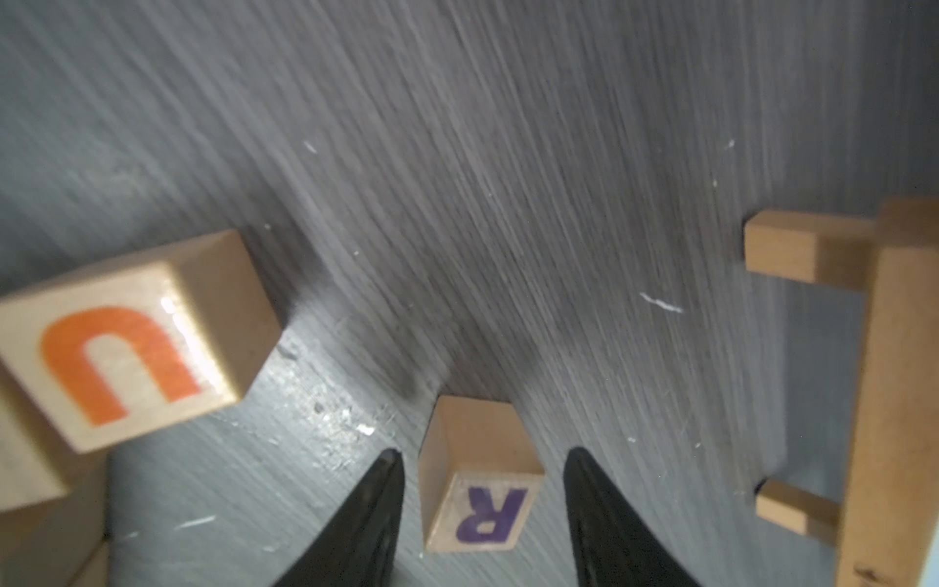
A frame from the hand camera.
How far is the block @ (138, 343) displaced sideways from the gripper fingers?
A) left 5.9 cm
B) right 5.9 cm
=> A
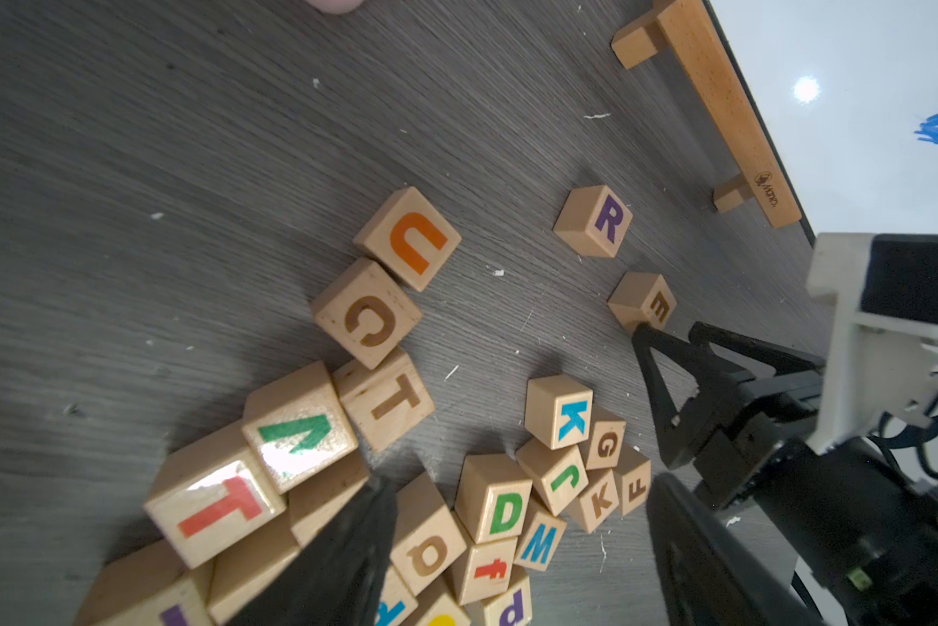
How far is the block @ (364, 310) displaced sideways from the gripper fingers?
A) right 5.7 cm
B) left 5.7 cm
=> B
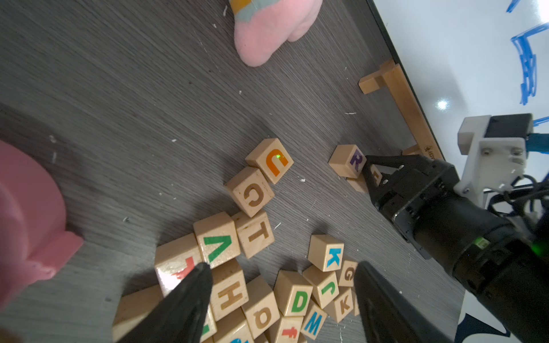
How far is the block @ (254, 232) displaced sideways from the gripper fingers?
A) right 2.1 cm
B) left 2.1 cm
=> B
